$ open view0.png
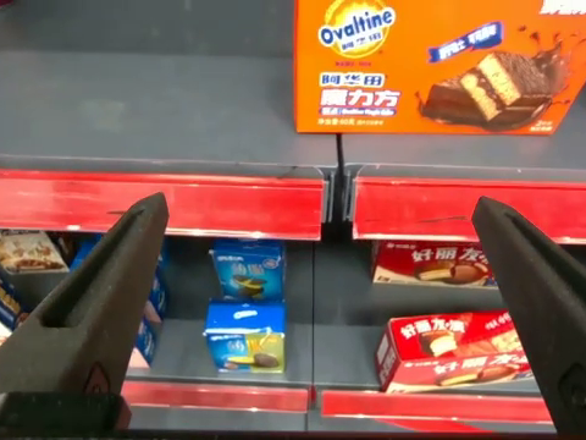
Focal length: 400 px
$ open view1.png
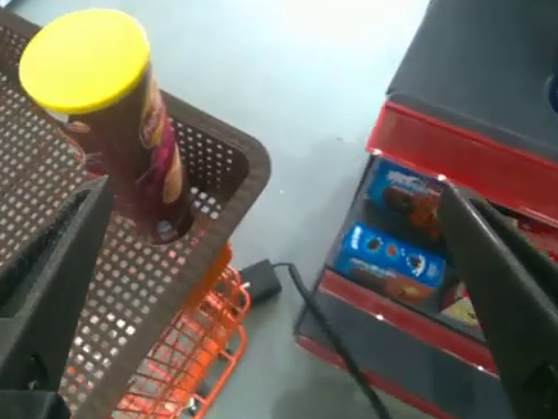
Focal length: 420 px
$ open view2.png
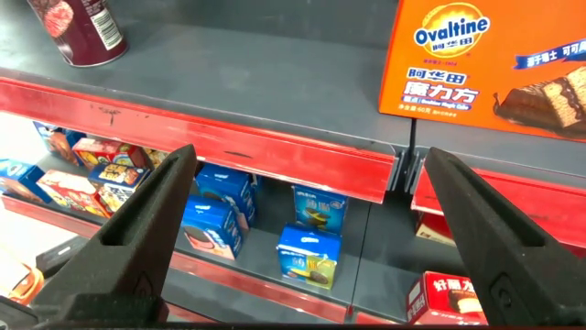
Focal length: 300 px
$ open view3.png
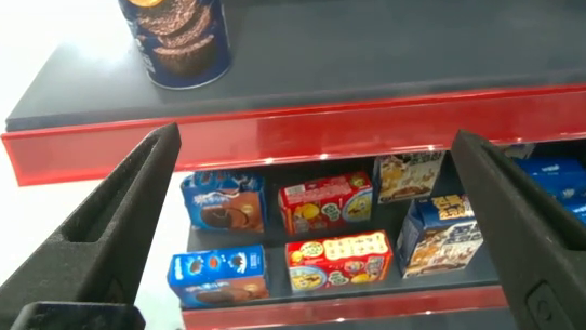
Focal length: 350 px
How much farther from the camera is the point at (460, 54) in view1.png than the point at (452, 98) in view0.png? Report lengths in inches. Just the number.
2.5
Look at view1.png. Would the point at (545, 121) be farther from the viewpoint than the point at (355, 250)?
no
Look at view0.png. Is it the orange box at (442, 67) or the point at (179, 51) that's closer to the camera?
orange box at (442, 67)
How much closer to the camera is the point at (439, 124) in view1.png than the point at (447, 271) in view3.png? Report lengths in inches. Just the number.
10.3
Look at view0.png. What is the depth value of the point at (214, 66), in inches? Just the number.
13.1
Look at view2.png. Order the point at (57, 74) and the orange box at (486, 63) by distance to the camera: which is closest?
orange box at (486, 63)
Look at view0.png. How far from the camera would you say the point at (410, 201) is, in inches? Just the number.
9.7
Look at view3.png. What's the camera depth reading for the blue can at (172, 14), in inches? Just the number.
8.0
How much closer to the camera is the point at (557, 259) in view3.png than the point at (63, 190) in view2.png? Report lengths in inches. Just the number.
21.7
